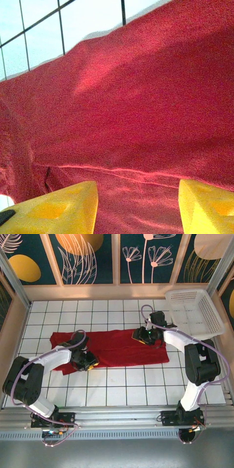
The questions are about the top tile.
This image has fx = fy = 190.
For alignment with the t-shirt seen at (163, 97), the direction of travel is right.
Only counting the approach direction, the t-shirt seen at (163, 97) is forward of the fingertip plane by 7.8 cm.
The up/down move of the end effector in its own frame that lines it up with the t-shirt seen at (163, 97) is 1.9 cm up.
